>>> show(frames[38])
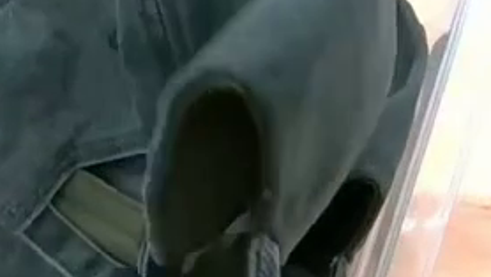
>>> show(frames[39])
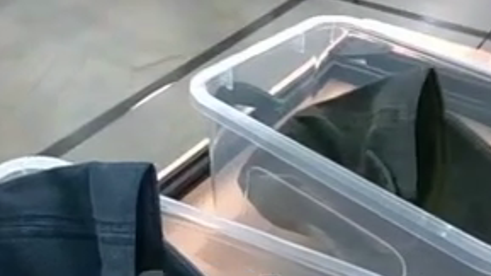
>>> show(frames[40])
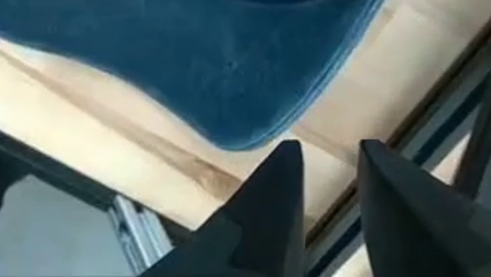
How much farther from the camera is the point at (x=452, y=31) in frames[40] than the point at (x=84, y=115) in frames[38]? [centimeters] 10.5 cm
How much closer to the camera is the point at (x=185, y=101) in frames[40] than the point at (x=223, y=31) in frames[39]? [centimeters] 251.9 cm
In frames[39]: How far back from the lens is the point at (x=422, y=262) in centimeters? 32.3 cm
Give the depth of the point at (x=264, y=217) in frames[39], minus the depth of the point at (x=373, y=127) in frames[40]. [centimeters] 15.2 cm
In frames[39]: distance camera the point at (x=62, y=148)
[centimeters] 197.0 cm
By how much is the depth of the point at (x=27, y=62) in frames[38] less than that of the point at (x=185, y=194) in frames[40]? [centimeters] 19.7 cm
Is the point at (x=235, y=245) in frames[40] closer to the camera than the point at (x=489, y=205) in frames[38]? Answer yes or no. yes
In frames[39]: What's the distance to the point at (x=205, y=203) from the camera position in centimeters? 51.2 cm
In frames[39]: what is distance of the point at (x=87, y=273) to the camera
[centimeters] 27.8 cm
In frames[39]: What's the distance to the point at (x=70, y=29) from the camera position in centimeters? 275.0 cm
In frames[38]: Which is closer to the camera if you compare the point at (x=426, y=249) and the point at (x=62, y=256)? the point at (x=62, y=256)
